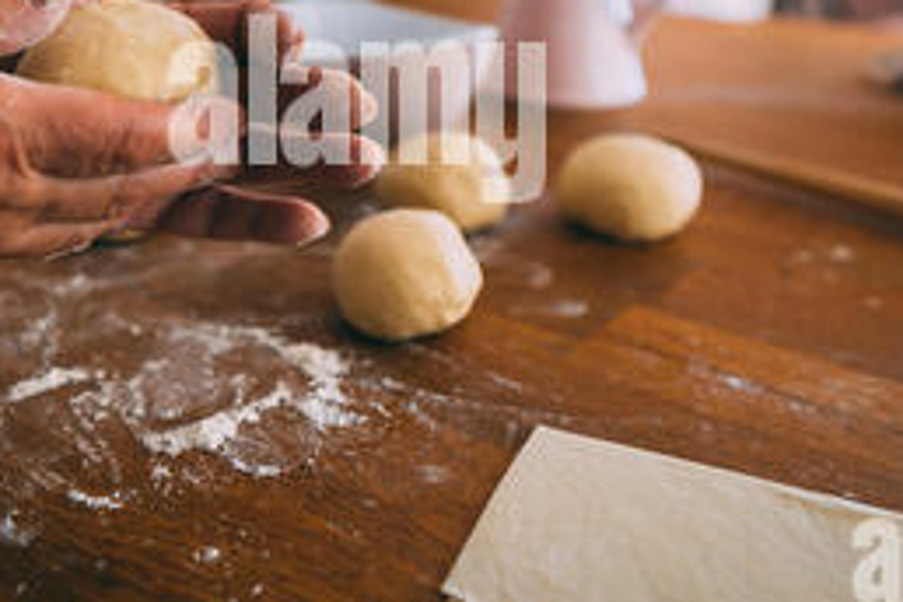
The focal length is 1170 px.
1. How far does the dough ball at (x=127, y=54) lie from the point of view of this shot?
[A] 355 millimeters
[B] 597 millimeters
A
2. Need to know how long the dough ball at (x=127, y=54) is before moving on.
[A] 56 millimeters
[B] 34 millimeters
A
